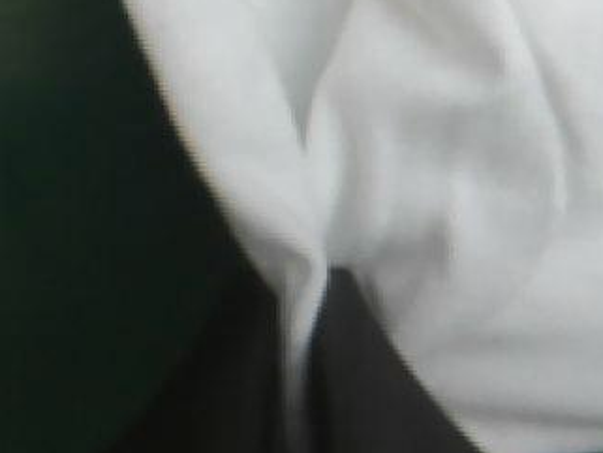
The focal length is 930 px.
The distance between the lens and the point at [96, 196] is 12.8 centimeters.
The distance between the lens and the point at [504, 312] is 12.4 centimeters.
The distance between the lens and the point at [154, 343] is 13.7 centimeters.
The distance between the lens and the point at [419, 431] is 8.3 centimeters.
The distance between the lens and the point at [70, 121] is 12.4 centimeters.
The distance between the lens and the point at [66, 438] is 14.6 centimeters.
